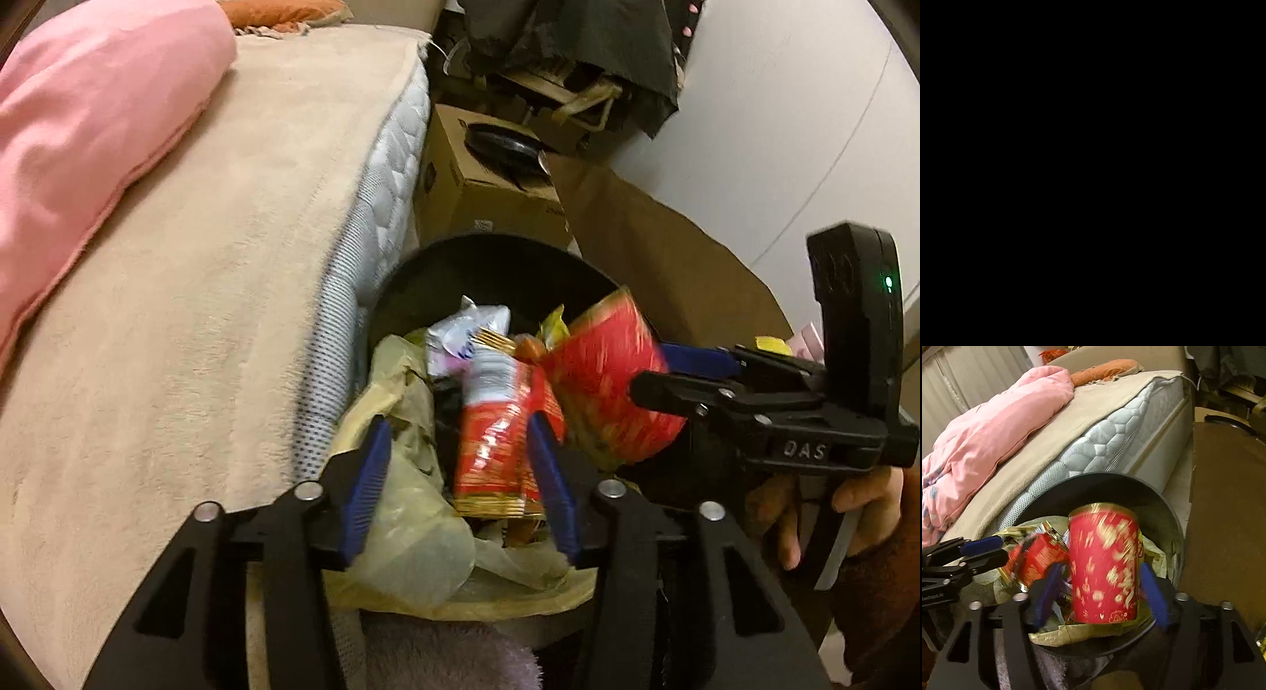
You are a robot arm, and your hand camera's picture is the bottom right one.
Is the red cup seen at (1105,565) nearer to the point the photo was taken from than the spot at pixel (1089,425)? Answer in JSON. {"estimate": true}
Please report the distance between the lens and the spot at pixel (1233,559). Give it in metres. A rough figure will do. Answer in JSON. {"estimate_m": 0.08}
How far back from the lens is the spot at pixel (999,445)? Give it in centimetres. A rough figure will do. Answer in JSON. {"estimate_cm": 28}
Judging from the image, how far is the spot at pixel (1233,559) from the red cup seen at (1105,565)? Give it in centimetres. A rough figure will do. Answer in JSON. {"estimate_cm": 10}
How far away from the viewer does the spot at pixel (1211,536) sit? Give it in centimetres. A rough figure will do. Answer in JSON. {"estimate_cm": 10}
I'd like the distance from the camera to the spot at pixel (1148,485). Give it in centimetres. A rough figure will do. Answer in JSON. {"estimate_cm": 17}
